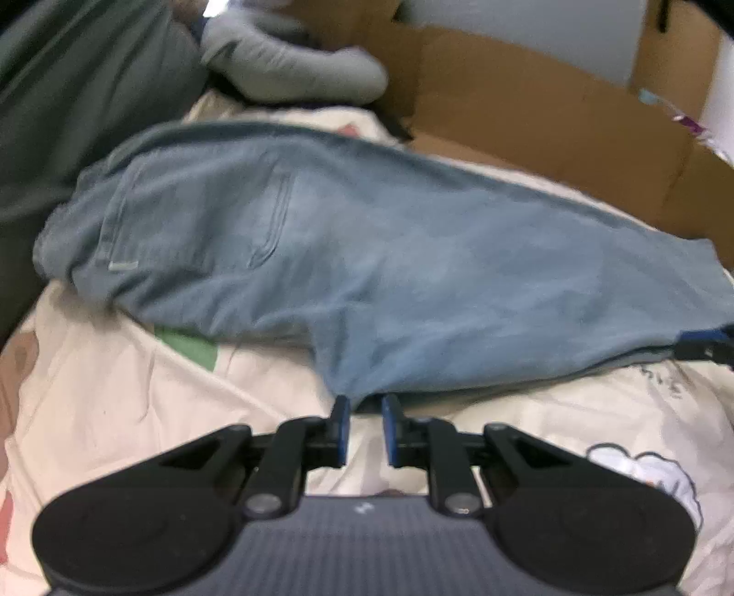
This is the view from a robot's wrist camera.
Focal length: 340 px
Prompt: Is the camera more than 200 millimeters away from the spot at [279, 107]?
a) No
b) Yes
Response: b

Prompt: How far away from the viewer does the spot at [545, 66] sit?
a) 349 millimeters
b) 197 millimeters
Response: a

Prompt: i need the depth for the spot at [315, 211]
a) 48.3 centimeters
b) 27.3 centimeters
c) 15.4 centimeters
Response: b

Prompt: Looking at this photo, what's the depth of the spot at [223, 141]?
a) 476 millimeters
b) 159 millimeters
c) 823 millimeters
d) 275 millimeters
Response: d

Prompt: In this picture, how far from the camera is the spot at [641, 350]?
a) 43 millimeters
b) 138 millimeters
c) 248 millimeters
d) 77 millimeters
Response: c

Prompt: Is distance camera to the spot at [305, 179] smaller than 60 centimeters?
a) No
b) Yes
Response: b

